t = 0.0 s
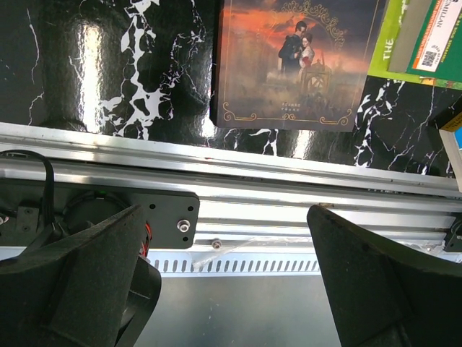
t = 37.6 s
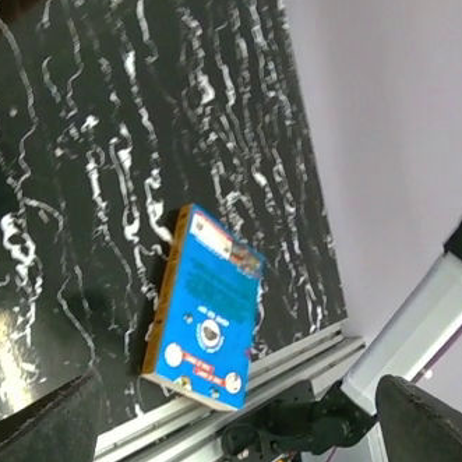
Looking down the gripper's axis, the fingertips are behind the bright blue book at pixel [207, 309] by 12.1 in.
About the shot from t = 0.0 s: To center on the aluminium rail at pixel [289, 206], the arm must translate right.
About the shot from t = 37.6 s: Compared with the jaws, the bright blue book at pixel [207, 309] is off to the left.
